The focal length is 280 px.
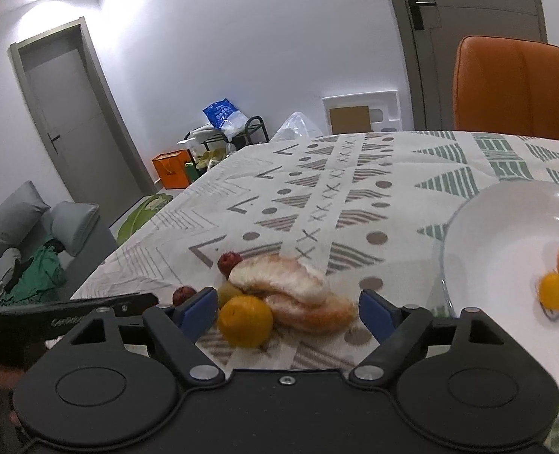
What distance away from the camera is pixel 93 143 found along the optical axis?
6.940ft

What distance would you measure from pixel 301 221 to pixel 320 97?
5.009 ft

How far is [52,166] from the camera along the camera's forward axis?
174.2 centimetres

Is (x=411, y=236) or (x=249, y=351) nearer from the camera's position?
(x=249, y=351)

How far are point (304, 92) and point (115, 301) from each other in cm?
169.2

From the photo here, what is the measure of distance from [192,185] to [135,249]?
0.552ft

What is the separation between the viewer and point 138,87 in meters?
2.10

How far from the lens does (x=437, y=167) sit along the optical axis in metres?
0.29

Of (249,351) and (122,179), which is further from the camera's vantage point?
(122,179)

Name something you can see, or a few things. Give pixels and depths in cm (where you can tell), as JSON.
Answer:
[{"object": "white plate", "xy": [478, 247], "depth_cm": 16.8}, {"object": "pomelo segments", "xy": [280, 279], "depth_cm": 20.3}, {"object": "sofa", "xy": [27, 239]}]

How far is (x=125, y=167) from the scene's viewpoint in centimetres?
246.4

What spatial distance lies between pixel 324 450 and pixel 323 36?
171.4cm

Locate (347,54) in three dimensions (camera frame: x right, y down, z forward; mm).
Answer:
(377, -971, 1333)

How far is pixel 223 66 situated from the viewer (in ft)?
5.52

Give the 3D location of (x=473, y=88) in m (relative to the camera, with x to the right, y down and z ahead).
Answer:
(0.406, -0.292, 0.430)

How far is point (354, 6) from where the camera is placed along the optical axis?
1.12 m

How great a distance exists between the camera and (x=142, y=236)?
14.86 inches

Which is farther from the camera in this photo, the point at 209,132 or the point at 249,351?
the point at 209,132
